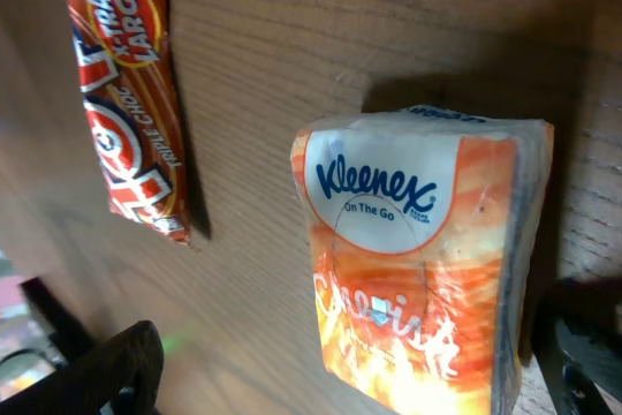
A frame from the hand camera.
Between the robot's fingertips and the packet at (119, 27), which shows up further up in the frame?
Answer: the packet at (119, 27)
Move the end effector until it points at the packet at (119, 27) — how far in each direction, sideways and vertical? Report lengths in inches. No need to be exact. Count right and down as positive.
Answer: [-3, -3]
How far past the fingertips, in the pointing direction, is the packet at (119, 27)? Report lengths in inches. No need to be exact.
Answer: 3
